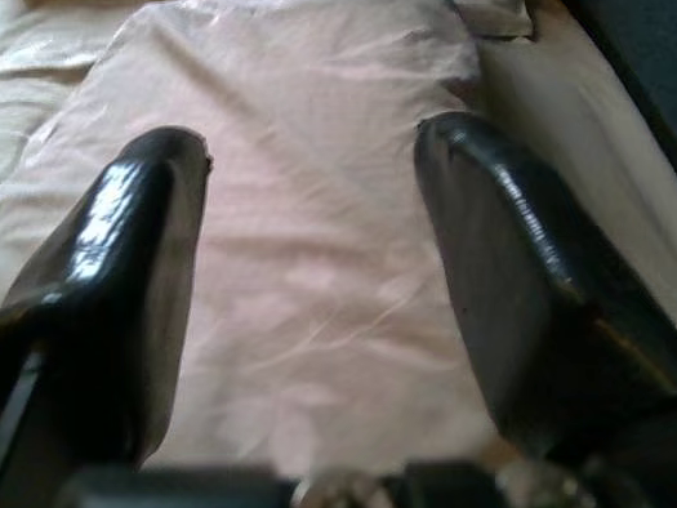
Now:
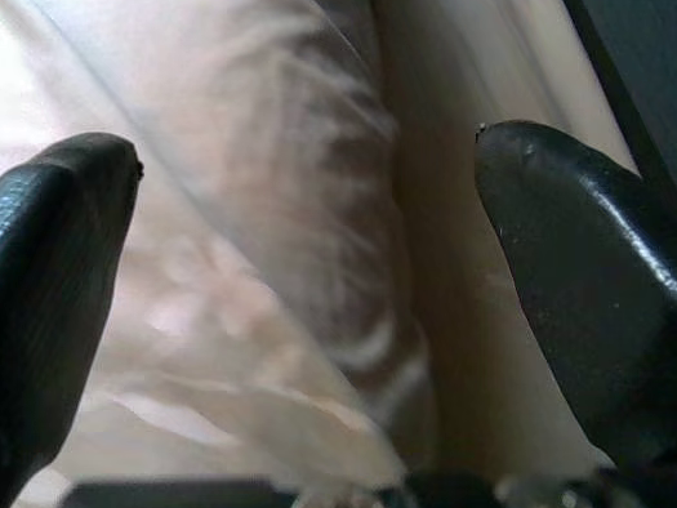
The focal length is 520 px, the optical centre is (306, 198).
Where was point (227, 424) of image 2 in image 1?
[438, 364]
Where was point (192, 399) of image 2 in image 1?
[410, 347]
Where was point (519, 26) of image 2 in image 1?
[603, 133]
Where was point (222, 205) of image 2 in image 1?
[408, 230]
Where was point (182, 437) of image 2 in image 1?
[406, 371]
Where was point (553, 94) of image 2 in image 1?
[638, 189]
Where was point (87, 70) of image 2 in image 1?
[291, 136]
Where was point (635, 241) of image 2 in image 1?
on the gripper
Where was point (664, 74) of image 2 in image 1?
out of view
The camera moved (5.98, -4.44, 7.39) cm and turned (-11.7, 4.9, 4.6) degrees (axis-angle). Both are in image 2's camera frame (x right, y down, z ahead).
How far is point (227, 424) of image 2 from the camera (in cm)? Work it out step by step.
In image 1: (438, 364)
Lens distortion: small
With the camera's turn undone = (438, 364) rotated by (11.7, -4.9, -4.6) degrees = (395, 242)
Shift in y = 242 - 424 = -182 px
Pixels from centre = 242 - 198 = 44 px
Depth = (focal length · move down - pixels from centre · move ahead) / shift = (520 · (-4.44) - 44 · 7.39) / (-182) = (-2308.8 - 325.16) / (-182) = -2633.96 / (-182) = 14.5 cm
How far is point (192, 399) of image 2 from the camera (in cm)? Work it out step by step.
In image 1: (410, 347)
Lens distortion: small
With the camera's turn undone = (410, 347) rotated by (11.7, -4.9, -4.6) degrees = (368, 229)
Shift in x = 368 - 192 = 176 px
Pixels from centre = 368 - 306 = 62 px
Depth = (focal length · move right - pixels from centre · move ahead) / shift = (520 · 5.98 - 62 · 7.39) / 176 = (3109.6 - 458.18) / 176 = 2651.42 / 176 = 15.1 cm
